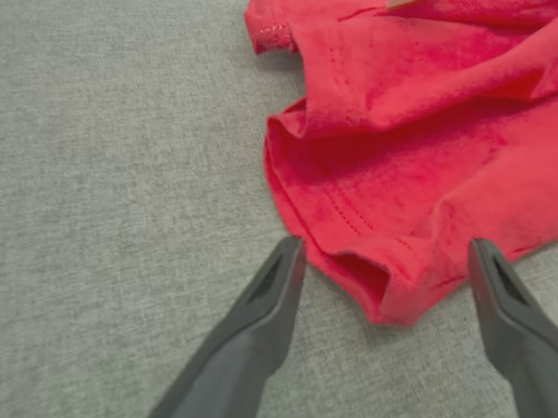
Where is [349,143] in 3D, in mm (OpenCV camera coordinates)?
(25, -23, 146)

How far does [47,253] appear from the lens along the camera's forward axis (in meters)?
0.124

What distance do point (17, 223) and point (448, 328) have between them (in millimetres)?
124

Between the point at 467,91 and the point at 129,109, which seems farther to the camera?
the point at 129,109

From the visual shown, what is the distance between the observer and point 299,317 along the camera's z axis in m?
0.111

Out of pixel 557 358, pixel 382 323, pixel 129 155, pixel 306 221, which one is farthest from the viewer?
pixel 129 155

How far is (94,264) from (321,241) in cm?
6.1

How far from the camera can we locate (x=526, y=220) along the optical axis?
0.112 meters

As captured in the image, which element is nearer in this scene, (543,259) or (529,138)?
(543,259)

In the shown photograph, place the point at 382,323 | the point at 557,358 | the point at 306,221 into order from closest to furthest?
the point at 557,358, the point at 382,323, the point at 306,221

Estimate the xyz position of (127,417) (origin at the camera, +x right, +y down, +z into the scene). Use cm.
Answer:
(-3.3, 4.7, 9.7)

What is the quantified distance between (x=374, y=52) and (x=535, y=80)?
0.073 meters

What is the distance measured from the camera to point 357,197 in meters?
0.134

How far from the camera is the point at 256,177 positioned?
0.143 m

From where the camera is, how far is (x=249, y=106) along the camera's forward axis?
6.58 inches

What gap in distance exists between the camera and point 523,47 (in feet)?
0.474

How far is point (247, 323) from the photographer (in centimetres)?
7.7

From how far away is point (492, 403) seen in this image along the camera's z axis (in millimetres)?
96

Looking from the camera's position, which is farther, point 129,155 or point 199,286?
point 129,155

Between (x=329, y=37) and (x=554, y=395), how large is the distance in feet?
0.391

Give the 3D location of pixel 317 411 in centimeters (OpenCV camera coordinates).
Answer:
(0.9, 4.9, 9.6)

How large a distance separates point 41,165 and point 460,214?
0.128m

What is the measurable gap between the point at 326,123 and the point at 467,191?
4.5 centimetres
